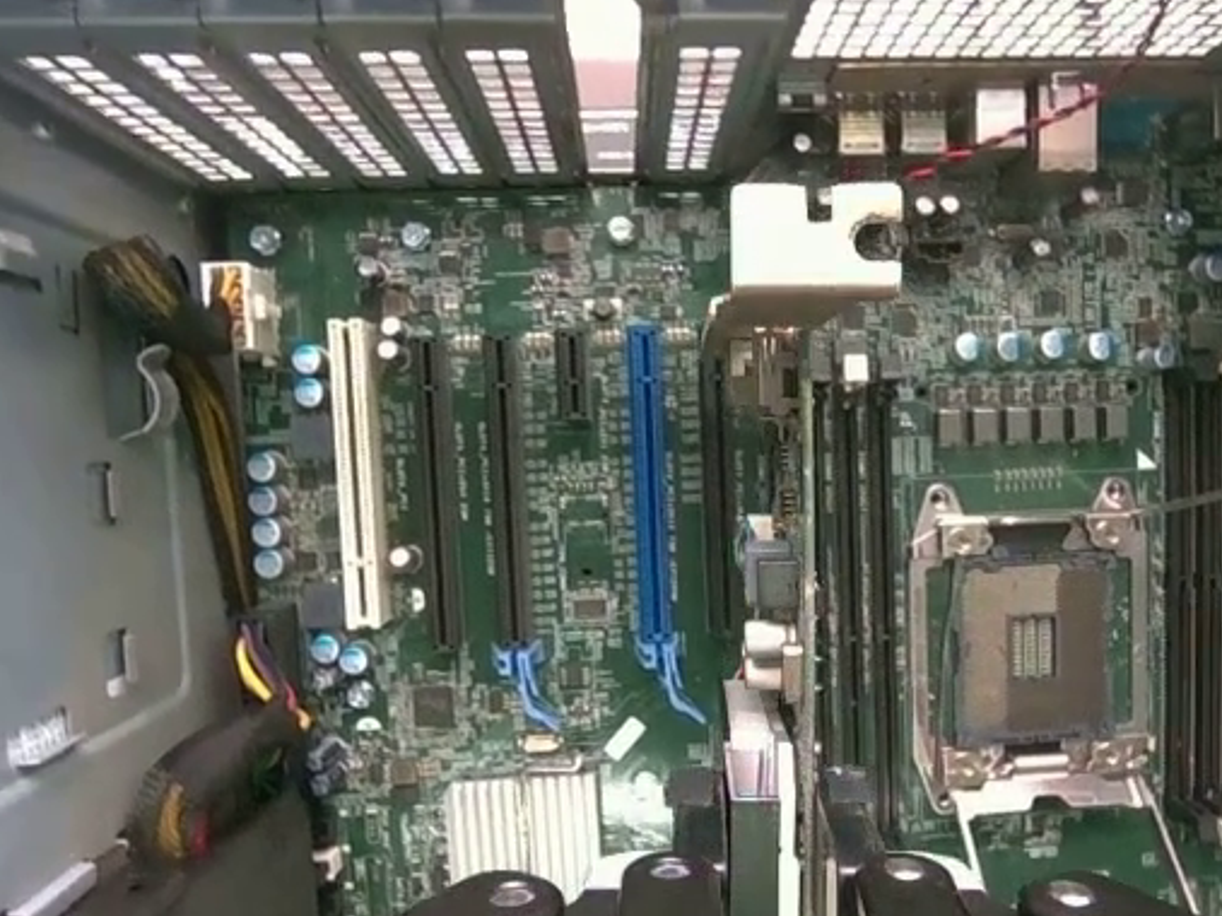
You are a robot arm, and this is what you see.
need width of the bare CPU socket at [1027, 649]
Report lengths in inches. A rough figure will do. 2 in
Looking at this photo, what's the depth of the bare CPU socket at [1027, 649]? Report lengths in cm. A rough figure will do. 29 cm
